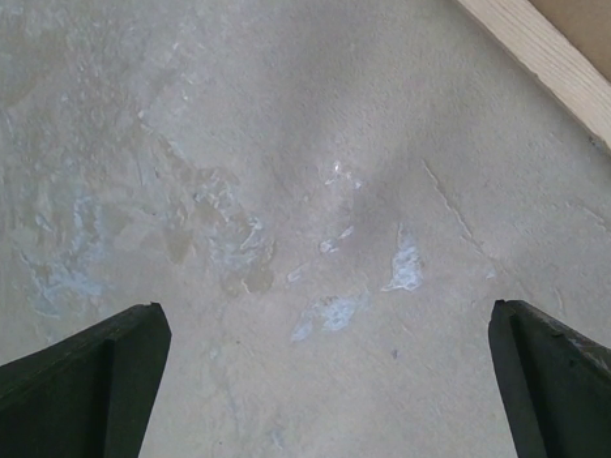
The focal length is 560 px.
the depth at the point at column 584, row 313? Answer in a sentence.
From where the picture was taken, the point at column 584, row 313 is about 0.216 m away.
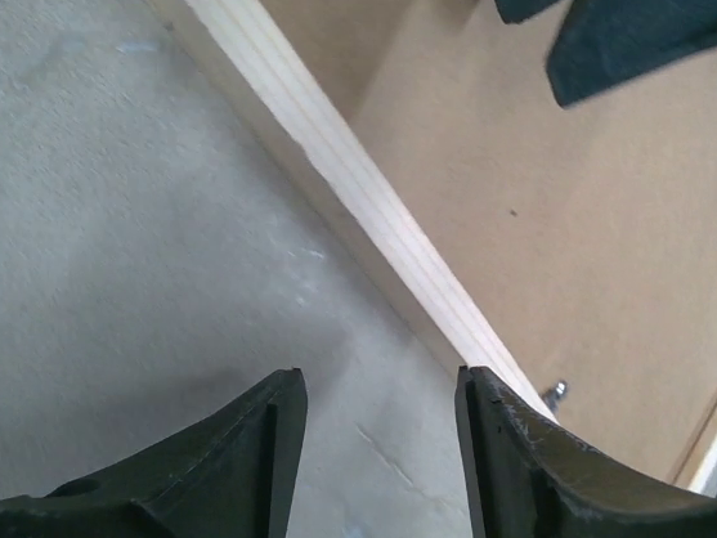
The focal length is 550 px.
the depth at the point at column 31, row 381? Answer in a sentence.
From where the picture was taken, the point at column 31, row 381 is about 0.129 m away.
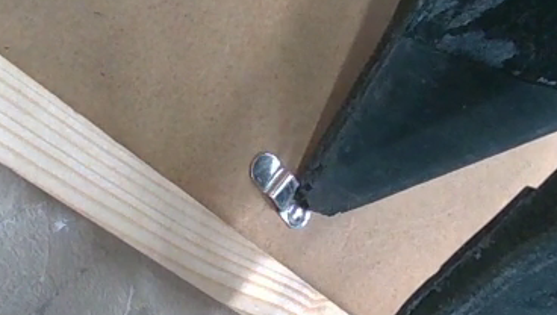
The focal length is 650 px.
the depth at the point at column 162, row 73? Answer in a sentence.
From where the picture was taken, the point at column 162, row 73 is about 0.130 m away.
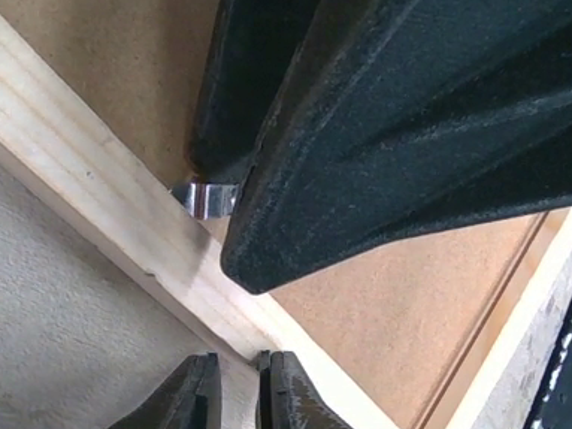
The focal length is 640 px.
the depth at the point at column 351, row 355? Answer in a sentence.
From where the picture was taken, the point at column 351, row 355 is about 0.180 m away.
